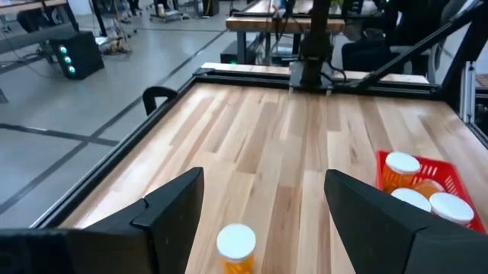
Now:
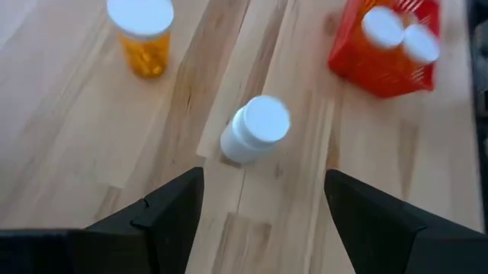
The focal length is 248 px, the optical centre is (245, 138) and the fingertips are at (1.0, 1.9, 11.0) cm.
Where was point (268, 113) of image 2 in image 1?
out of view
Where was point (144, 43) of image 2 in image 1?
[238, 263]
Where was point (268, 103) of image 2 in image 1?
out of view
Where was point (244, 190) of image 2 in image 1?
out of view
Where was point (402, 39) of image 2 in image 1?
[430, 208]
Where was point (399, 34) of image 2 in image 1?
[426, 204]
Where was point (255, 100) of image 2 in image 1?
out of view
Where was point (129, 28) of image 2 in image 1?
[228, 255]
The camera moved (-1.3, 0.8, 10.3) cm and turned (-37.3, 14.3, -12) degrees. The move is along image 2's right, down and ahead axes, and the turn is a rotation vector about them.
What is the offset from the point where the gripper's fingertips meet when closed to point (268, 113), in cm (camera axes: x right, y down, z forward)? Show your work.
Same point in image 1: out of view, so can't triangulate
Depth ≈ 17.7 cm
Right of the camera = (x − centre x) × depth / focal length = (268 − 245) × 17.7 / 248 = 1.6 cm
Down from the camera = (y − centre y) × depth / focal length = (113 − 138) × 17.7 / 248 = -1.8 cm
From the fingertips = (right, down, depth) − fingertips = (1.6, -1.8, 17.7) − (1.0, 1.9, 11.0) = (0.6, -3.7, 6.7) cm
If I closed now, would that point be between the fingertips? no
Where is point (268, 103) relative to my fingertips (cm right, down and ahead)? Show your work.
Same point in image 1: out of view, so can't triangulate
Depth ≈ 17.9 cm
Right of the camera = (x − centre x) × depth / focal length = (268 − 245) × 17.9 / 248 = 1.7 cm
Down from the camera = (y − centre y) × depth / focal length = (103 − 138) × 17.9 / 248 = -2.5 cm
From the fingertips = (right, down, depth) − fingertips = (1.7, -2.5, 17.9) − (1.0, 1.9, 11.0) = (0.7, -4.4, 6.9) cm
If I closed now, would that point be between the fingertips? no
